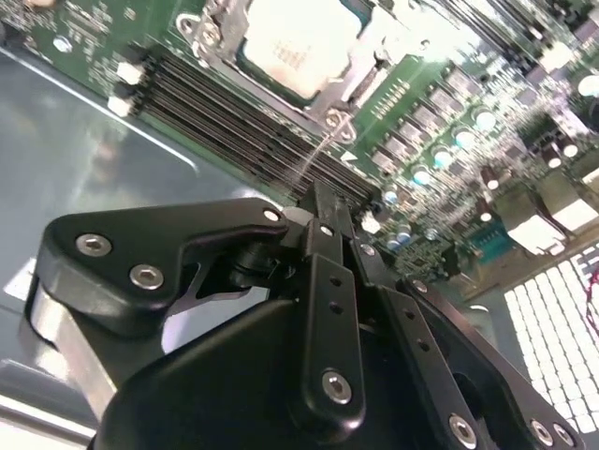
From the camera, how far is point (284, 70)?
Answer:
0.17 metres or so.
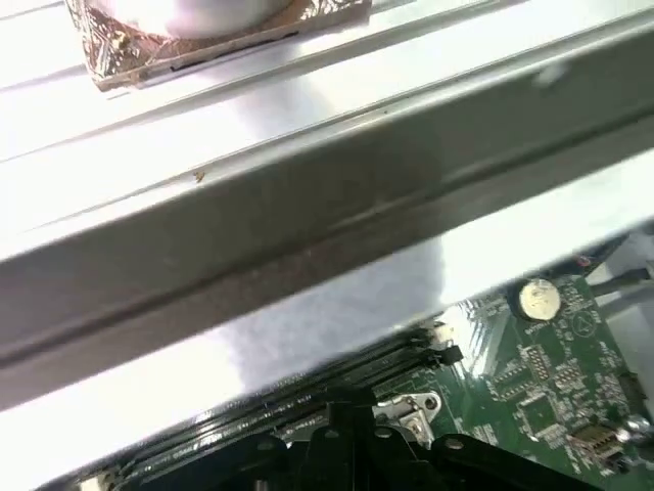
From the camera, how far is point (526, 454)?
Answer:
0.18 metres or so.
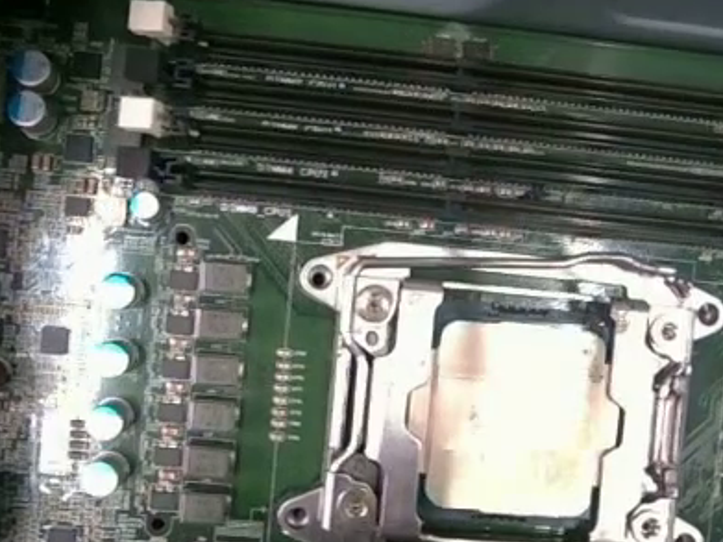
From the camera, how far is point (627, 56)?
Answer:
0.18 metres or so.
